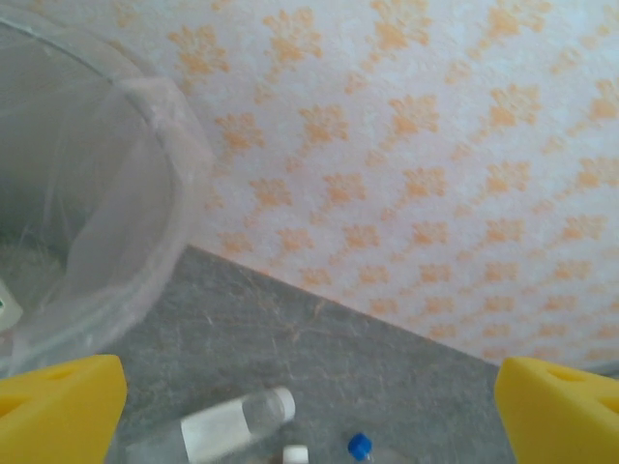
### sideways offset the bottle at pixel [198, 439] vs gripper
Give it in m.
Left: 0.119 m

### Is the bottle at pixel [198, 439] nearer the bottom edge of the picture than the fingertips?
Yes

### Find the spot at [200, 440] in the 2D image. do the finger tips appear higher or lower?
Higher

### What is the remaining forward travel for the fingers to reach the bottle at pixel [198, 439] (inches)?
7.8 in

